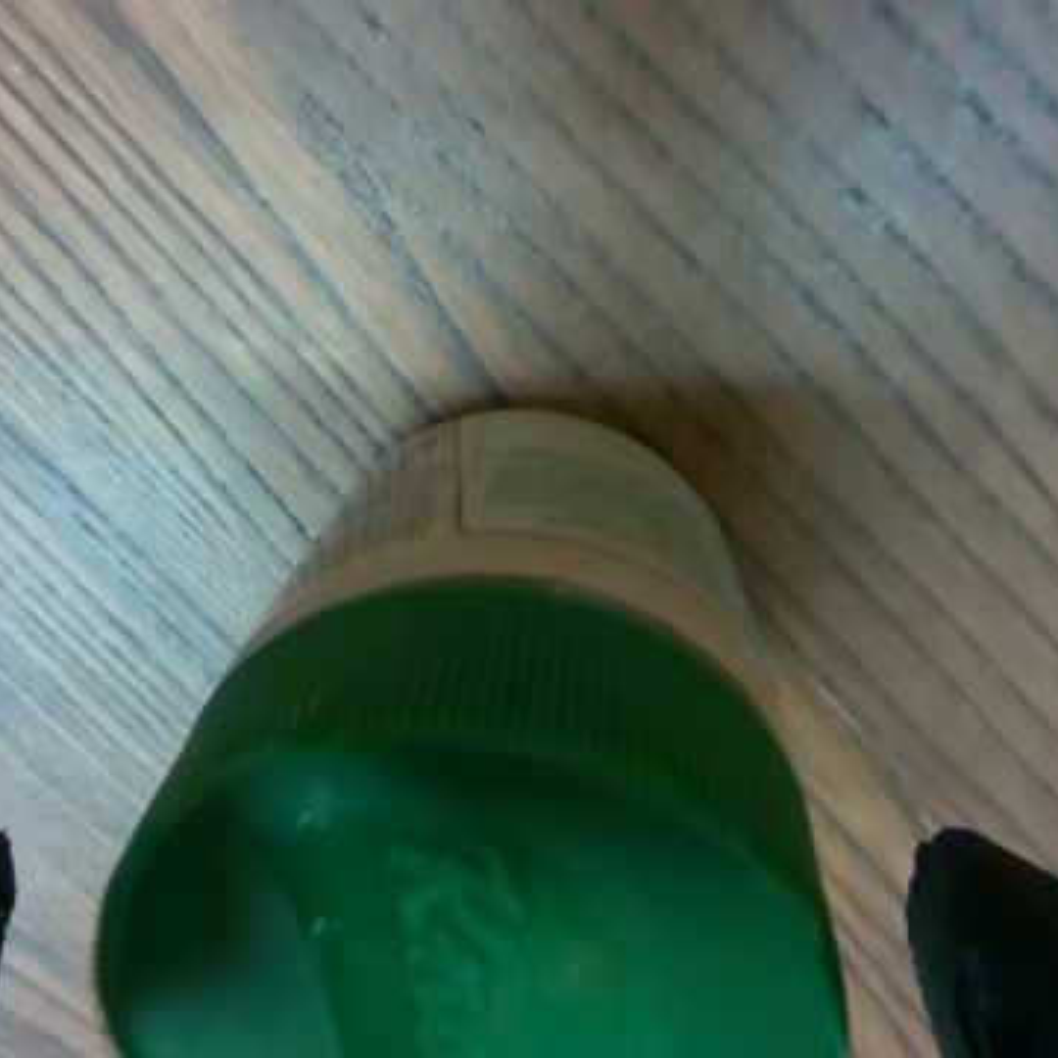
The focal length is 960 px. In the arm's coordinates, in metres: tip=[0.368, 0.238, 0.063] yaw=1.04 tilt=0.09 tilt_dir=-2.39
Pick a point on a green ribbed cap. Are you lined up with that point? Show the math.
Green ribbed cap: pixel (468, 856)
Going straight down, the gripper lands at: (474, 875)
Offset right in the image ≈ 0.002 m
Offset up in the image ≈ 0.017 m
Image right, in the arm's axes = (cos(yaw), sin(yaw)) = (cos(1.04), sin(1.04)) = (0.506, 0.862)
Image up, in the arm's axes = (-sin(yaw), cos(yaw)) = (-0.862, 0.506)
Move = offset right · image right + offset up · image up = 0.002 · (0.506, 0.862) + 0.017 · (-0.862, 0.506) = (-0.014, 0.010) m
Target = tip + move = (0.368, 0.238) + (-0.014, 0.010) = (0.354, 0.248) m
Length of the move = √((-0.014)² + 0.010²) = 0.017 m
Lined up (within 0.02 m)? 0.017 < 0.02, so yes
